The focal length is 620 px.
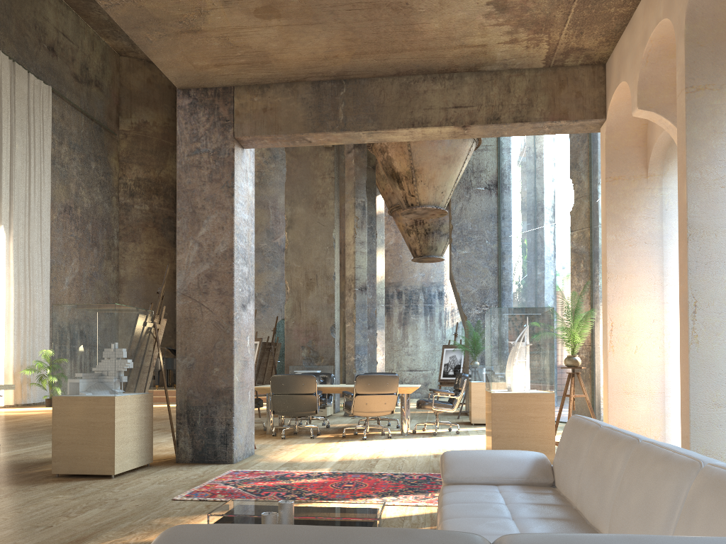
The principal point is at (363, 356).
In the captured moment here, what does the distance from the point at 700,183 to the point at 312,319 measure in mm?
9847

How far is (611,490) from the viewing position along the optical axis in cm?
223

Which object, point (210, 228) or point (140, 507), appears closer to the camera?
point (140, 507)

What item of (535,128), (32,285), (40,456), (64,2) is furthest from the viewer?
(64,2)

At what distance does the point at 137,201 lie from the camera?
21250 mm

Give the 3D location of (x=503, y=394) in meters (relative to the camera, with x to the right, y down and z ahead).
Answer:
(1.35, 0.37, 5.98)

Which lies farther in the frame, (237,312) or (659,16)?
(237,312)

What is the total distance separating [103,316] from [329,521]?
4358 centimetres

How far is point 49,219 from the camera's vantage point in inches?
670

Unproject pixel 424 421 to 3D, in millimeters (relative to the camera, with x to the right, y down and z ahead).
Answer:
(1095, 1173, 11127)

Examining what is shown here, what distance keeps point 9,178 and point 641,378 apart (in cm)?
1553

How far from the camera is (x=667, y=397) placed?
24.5 meters

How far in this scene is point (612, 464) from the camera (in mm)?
2288

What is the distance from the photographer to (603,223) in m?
6.03

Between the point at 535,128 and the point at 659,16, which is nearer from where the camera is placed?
the point at 659,16

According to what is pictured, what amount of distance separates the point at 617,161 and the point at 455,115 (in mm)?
1612

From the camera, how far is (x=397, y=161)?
34.2 feet

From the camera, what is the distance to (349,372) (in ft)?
40.7

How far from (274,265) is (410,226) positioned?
6.73 metres

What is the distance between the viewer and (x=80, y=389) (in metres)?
26.1

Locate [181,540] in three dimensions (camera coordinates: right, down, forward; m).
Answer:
(-0.27, 0.28, 0.94)

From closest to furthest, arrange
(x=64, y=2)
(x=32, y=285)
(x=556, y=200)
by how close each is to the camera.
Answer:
(x=556, y=200) → (x=32, y=285) → (x=64, y=2)

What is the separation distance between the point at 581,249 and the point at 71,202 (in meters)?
14.8
